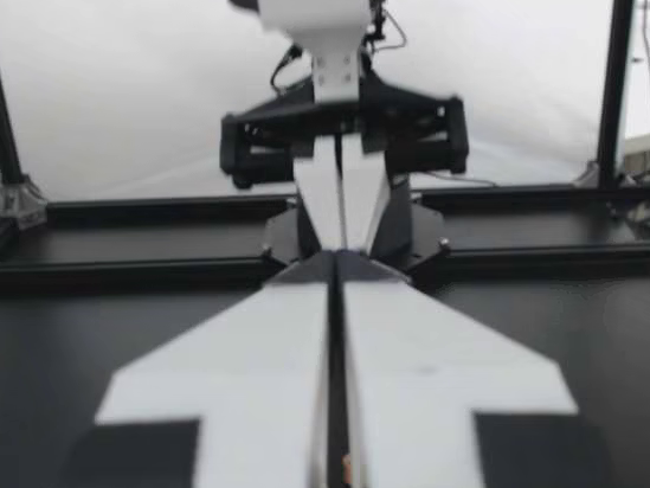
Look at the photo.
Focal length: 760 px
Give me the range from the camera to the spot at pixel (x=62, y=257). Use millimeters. ~845 millimeters
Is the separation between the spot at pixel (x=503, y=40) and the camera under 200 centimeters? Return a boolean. True
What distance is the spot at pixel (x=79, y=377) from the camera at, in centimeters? ~64.1 centimeters
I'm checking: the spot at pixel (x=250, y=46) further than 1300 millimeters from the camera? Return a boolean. False
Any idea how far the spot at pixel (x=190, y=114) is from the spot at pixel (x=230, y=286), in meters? ~0.275 meters
